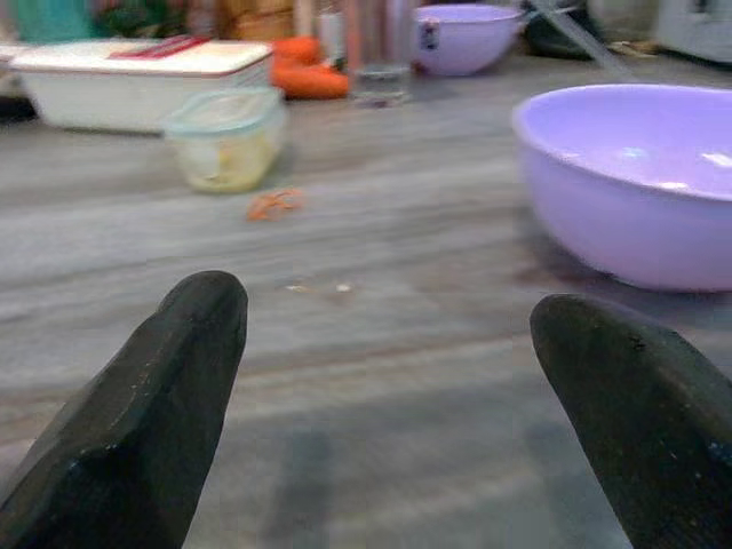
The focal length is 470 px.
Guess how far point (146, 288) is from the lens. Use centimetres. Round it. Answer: Maybe 21 cm.
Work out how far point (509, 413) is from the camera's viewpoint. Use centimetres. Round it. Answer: Roughly 15 cm from the viewpoint.
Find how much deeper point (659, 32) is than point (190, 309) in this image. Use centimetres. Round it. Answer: 52 cm, approximately.
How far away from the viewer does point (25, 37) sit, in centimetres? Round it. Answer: Looks like 47 cm.
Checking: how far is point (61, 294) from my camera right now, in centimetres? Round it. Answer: It's roughly 21 cm from the lens.
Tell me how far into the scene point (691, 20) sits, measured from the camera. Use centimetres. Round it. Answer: Roughly 53 cm.
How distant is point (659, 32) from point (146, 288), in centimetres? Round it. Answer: I'd say 69 cm.
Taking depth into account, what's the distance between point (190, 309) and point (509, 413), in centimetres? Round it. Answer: ~11 cm
